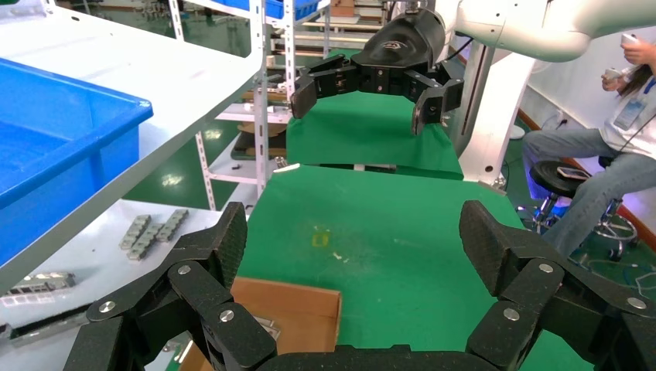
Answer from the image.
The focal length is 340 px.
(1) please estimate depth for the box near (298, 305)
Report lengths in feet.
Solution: 1.7 ft.
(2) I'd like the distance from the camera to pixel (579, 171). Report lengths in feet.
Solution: 5.6 ft.
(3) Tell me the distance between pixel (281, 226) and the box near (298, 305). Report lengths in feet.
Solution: 0.7 ft.
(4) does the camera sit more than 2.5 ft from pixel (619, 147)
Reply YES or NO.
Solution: YES.
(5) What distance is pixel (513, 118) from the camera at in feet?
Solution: 5.7 ft.
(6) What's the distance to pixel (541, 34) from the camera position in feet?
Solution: 1.5 ft.
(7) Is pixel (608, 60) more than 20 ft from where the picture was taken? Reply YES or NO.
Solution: NO.
